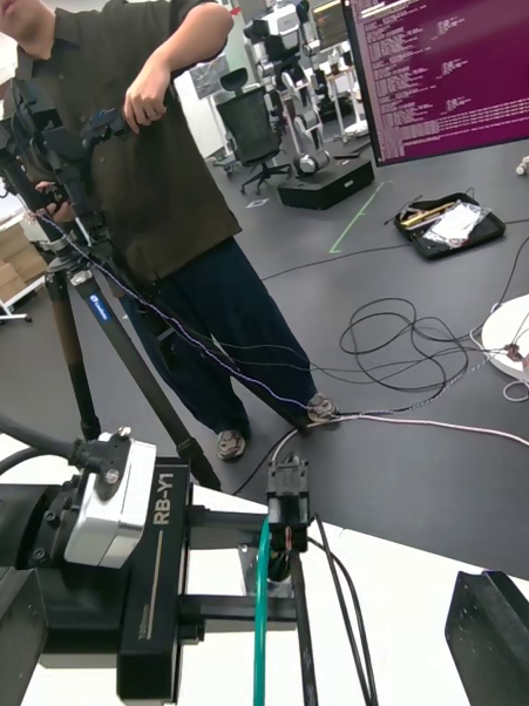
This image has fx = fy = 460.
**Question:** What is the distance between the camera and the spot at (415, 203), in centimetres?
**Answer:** 283.3 cm

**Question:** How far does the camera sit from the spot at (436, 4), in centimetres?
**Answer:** 128.0 cm

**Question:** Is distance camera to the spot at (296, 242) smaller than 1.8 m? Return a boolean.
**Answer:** false

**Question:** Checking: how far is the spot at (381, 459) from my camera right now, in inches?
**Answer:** 56.6 in

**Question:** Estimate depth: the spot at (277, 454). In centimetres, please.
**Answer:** 170.9 cm

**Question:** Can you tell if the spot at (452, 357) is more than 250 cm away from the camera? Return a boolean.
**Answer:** false

